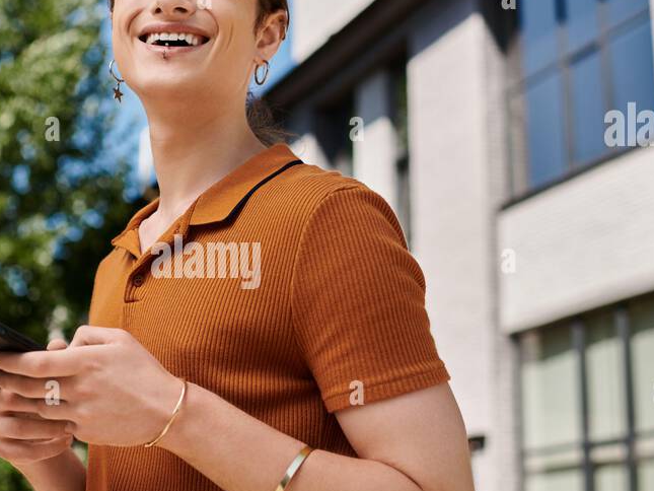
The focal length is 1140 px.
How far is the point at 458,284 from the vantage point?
58.5 feet

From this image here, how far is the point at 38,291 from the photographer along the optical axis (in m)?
21.9

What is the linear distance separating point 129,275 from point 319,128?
21.0 m

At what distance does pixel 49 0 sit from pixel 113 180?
4.09 meters

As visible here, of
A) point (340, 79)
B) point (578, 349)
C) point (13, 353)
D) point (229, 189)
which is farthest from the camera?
point (340, 79)

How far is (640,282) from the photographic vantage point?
47.3 ft

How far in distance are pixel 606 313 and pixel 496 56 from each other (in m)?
4.84

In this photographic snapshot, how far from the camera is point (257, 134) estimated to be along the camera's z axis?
73.2 inches

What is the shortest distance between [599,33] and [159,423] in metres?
15.5

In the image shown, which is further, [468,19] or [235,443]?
[468,19]

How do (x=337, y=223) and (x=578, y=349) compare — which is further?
(x=578, y=349)

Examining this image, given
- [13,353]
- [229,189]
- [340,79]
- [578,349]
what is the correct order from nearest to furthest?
[13,353], [229,189], [578,349], [340,79]

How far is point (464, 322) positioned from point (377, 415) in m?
16.3

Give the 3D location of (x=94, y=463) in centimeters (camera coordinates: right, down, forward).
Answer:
(-33, 31, 159)

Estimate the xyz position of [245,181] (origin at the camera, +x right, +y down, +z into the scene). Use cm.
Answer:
(-11, -9, 161)

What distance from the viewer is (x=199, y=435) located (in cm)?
126

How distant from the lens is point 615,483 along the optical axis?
47.7ft

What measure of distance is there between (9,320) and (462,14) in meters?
10.2

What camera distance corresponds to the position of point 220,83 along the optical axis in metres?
1.69

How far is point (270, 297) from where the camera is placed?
1.41m

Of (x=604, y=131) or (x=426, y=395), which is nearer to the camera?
(x=426, y=395)

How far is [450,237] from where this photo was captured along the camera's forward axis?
59.9 feet

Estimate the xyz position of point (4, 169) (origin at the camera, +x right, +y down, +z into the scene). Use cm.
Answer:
(-641, -152, 2236)
